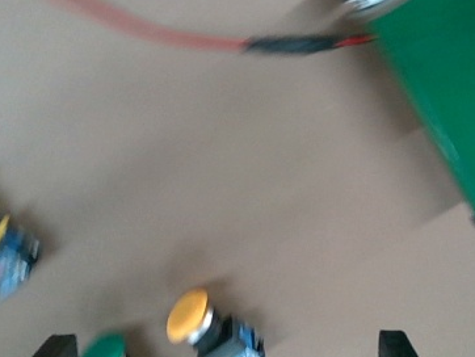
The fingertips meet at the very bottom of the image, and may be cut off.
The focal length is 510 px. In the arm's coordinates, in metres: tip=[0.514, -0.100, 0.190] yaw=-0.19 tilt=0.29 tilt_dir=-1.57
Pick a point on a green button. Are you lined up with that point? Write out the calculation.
Green button: at (106, 349)
Where the gripper would land: (230, 134)
Gap right in the picture ≈ -0.103 m
Gap up in the picture ≈ -0.165 m
Picture right, in the arm's axes = (cos(yaw), sin(yaw)) = (cos(-0.19), sin(-0.19)) = (0.982, -0.189)
Picture up, in the arm's axes = (-sin(yaw), cos(yaw)) = (0.189, 0.982)
Move = gap right × picture right + gap up × picture up = -0.103 × (0.982, -0.189) + (-0.165) × (0.189, 0.982) = (-0.132, -0.143) m
New position = tip + move = (0.514, -0.100) + (-0.132, -0.143) = (0.382, -0.243) m
Length of the move = √((-0.132)² + (-0.143)²) = 0.195 m
Lined up (within 0.02 m)? 0.195 ≥ 0.02, so no
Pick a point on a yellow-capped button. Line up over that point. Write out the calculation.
Yellow-capped button: at (188, 313)
Where the gripper would land: (230, 134)
Gap right in the picture ≈ -0.037 m
Gap up in the picture ≈ -0.130 m
Picture right, in the arm's axes = (cos(yaw), sin(yaw)) = (cos(-0.19), sin(-0.19)) = (0.982, -0.189)
Picture up, in the arm's axes = (-sin(yaw), cos(yaw)) = (0.189, 0.982)
Move = gap right × picture right + gap up × picture up = -0.037 × (0.982, -0.189) + (-0.130) × (0.189, 0.982) = (-0.061, -0.121) m
New position = tip + move = (0.514, -0.100) + (-0.061, -0.121) = (0.453, -0.221) m
Length of the move = √((-0.061)² + (-0.121)²) = 0.136 m
Lined up before the move (within 0.02 m)? 0.136 ≥ 0.02, so no
